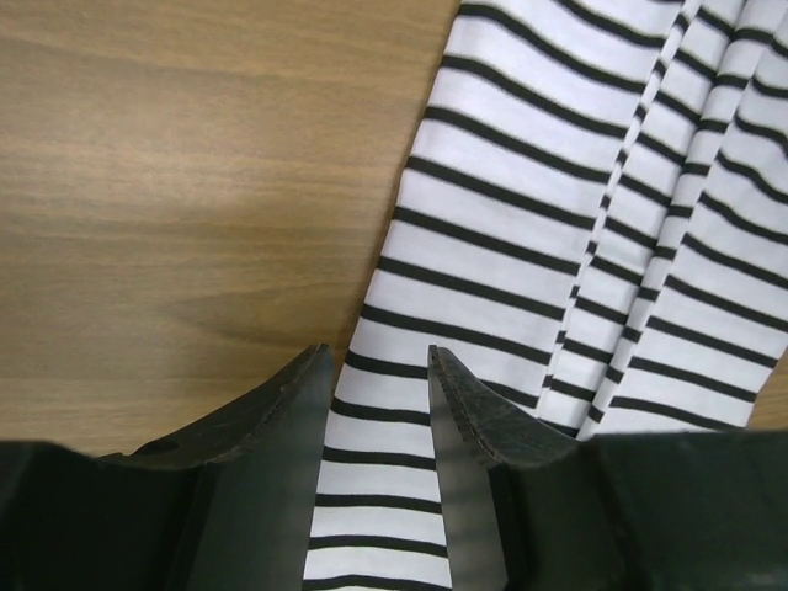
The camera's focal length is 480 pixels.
<question>Rotate the picture 90 degrees anticlockwise: which edge, top or bottom, is the cloth at x=586, y=240 now closer to?</question>
<answer>Top</answer>
<question>To blur out the part of the cloth at x=586, y=240 for privacy, which half of the image can stay sharp, right or left?</question>
<answer>Left</answer>
